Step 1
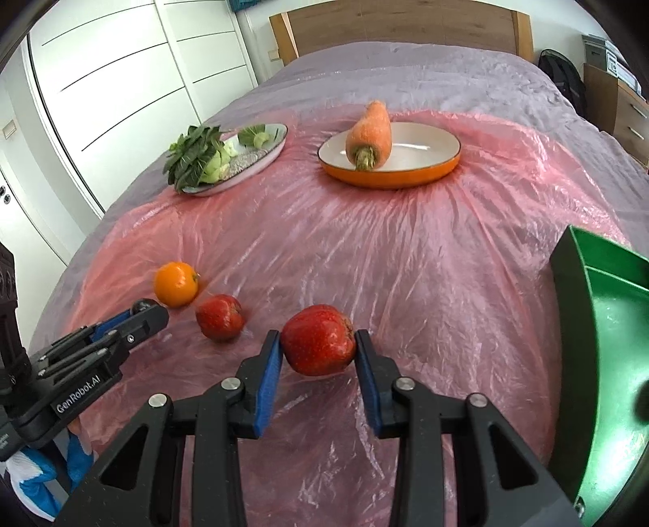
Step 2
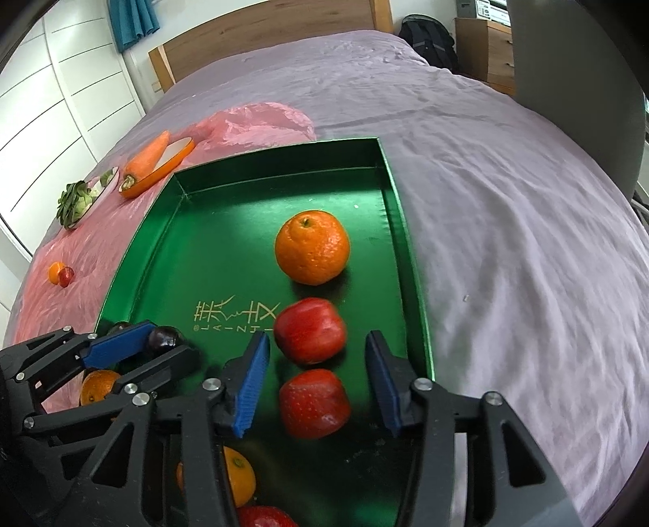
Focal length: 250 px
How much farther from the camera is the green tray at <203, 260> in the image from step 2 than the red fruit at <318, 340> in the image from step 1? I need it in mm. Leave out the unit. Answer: 83
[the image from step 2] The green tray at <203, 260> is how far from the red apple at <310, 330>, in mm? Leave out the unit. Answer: 121
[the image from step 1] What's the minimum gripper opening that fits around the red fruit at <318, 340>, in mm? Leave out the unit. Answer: 32
